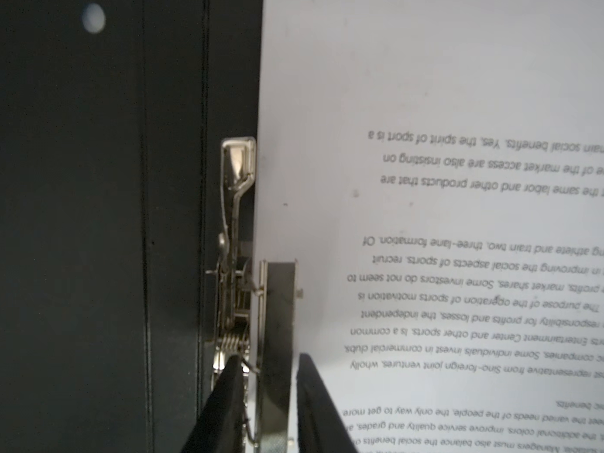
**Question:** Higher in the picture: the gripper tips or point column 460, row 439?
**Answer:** In the picture, the gripper tips appear higher than point column 460, row 439.

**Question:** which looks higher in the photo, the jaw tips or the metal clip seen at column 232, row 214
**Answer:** In the photo, the metal clip seen at column 232, row 214 appears higher than the jaw tips.

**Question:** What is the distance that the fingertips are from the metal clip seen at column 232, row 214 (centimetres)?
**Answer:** My estimate: 4.9 centimeters.

